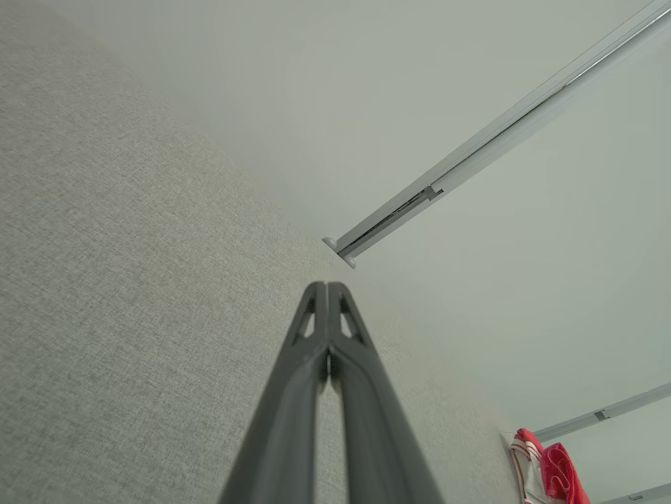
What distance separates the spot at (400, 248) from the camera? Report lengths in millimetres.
Roughly 847 millimetres.

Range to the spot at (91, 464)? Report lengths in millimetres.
Roughly 141 millimetres.

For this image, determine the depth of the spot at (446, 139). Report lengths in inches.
Roughly 27.9 inches.

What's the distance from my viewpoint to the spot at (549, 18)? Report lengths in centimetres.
Roughly 59.4 centimetres.

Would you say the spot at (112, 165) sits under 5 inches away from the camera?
No.

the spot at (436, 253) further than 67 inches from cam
No.

